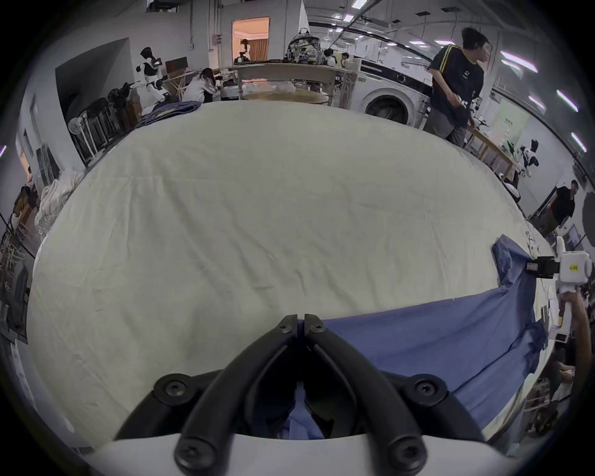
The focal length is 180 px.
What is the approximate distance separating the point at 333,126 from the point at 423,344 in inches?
21.27

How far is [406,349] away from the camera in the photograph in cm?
13.7

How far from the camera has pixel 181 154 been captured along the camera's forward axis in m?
0.307

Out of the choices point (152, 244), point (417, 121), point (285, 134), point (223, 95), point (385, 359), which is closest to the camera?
point (385, 359)

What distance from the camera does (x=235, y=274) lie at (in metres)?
0.186

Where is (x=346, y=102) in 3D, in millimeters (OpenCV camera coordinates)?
(360, -1004, 1018)

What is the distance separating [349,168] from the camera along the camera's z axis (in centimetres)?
32.0

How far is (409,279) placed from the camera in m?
0.205

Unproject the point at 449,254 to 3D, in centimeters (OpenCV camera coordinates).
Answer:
(26.4, 2.7, 23.3)

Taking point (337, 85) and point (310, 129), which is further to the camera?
point (337, 85)

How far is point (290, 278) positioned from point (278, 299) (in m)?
0.027

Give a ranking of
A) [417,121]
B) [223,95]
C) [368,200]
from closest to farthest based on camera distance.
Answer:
[368,200] < [417,121] < [223,95]

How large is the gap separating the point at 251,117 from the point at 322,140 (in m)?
0.248

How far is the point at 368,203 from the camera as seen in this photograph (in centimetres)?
26.9

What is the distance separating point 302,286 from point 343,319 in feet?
0.188

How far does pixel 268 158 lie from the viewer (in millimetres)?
311

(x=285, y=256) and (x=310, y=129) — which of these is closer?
(x=285, y=256)

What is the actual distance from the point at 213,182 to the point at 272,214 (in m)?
0.121

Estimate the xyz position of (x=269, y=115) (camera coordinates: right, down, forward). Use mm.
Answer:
(-89, -388, 466)

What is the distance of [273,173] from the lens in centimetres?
28.4

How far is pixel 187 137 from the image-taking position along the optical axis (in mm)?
354

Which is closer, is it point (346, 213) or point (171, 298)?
point (171, 298)

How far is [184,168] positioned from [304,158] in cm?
23.7
